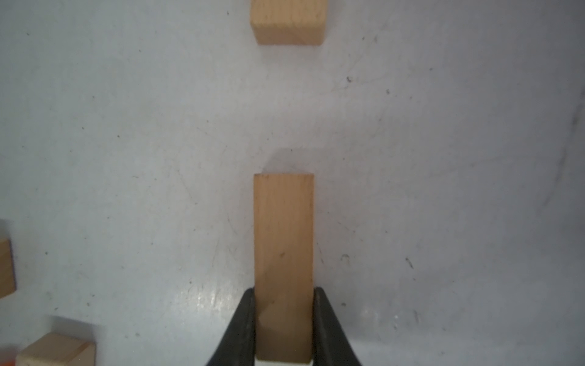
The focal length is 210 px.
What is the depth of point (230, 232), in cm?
9.8
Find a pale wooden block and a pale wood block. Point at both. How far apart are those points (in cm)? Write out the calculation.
Pale wooden block: at (58, 349), depth ≈ 10.4 cm
Pale wood block: at (289, 243), depth ≈ 8.1 cm
Offset across the image ≈ 13.0 cm
Depth offset = 10.4 - 8.1 = 2.3 cm
Distance = √(offset across the image² + depth offset²) = √(13.0² + 2.3²) = 13.2 cm
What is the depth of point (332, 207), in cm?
9.3
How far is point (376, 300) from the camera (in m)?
0.094
